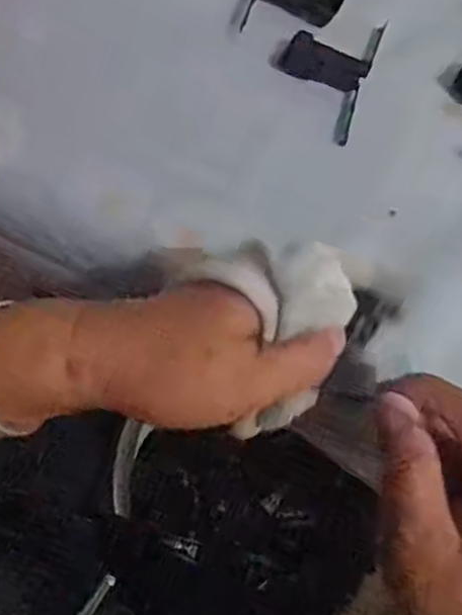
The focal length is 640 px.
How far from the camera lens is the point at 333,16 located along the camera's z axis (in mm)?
389

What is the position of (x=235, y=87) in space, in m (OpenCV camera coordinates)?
(0.001, -0.127, 0.375)

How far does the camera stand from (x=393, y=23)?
0.392 meters

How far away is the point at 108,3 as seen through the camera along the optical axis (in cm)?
38.4

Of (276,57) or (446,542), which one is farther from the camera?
(276,57)

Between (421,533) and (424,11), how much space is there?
11.93 inches

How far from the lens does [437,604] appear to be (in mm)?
238

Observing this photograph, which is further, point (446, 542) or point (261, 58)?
point (261, 58)

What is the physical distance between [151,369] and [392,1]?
11.42 inches

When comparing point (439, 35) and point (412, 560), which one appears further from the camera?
point (439, 35)

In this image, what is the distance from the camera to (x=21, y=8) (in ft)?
1.254

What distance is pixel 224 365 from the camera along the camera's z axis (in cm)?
23.2

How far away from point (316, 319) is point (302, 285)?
0.044 ft

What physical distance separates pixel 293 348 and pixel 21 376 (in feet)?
0.344

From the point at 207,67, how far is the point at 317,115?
71 millimetres

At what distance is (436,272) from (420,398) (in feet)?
0.360

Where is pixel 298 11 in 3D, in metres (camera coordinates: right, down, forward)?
(0.037, -0.174, 0.388)

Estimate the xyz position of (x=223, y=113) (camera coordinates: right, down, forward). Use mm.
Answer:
(-6, -111, 370)

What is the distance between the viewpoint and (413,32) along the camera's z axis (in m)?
0.390

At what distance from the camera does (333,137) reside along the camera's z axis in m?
0.363

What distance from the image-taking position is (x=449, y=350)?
1.092 ft
